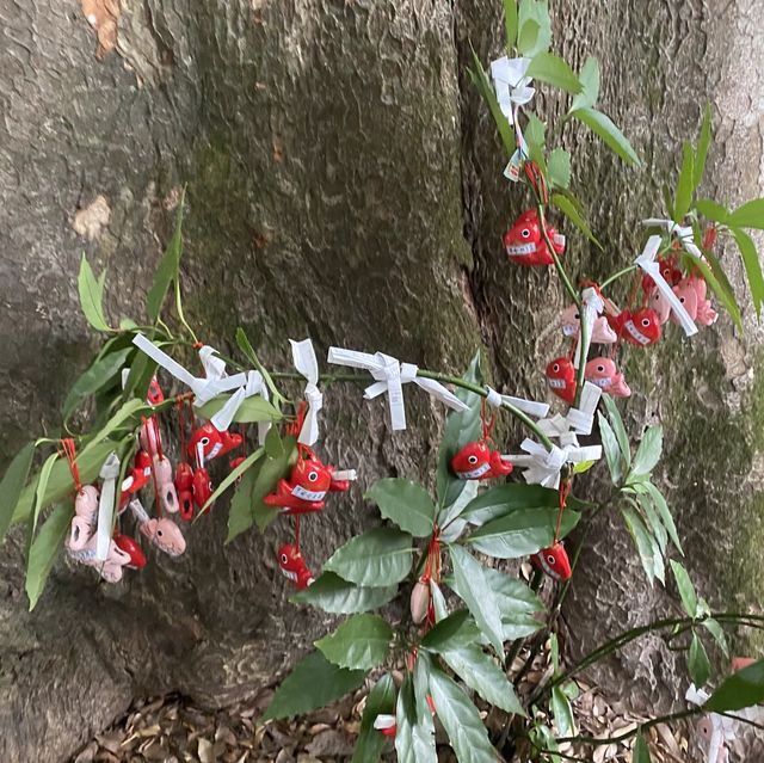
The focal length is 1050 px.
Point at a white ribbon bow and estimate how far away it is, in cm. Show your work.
Pixel: (393, 381)
Edges: (330, 351), (466, 410)
Size in pixels = √((466 − 330)² + (410 − 351)²) = 148 px
Actual size ≈ 13.0 cm
Depth = focal length × actual size / size in pixels = 1050 × 13.0 / 148 = 92.2 cm
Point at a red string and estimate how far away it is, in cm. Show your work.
Pixel: (72, 461)
Edges: (65, 440), (79, 491)
Size in pixels = √((79 − 65)² + (491 − 440)²) = 53 px
Actual size ≈ 4.4 cm
Depth = focal length × actual size / size in pixels = 1050 × 4.4 / 53 = 87.2 cm
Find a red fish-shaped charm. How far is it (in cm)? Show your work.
Pixel: (306, 486)
Edges: (267, 505), (332, 468)
Size in pixels = √((332 − 267)² + (505 − 468)²) = 75 px
Actual size ≈ 6.4 cm
Depth = focal length × actual size / size in pixels = 1050 × 6.4 / 75 = 89.6 cm
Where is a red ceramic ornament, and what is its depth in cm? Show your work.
Pixel: (531, 241)
Edges: (506, 232), (561, 253)
Size in pixels = √((561 − 506)² + (253 − 232)²) = 59 px
Actual size ≈ 5.9 cm
Depth = focal length × actual size / size in pixels = 1050 × 5.9 / 59 = 105.0 cm
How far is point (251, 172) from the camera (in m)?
1.138
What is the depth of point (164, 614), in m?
1.262
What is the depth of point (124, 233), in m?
1.113
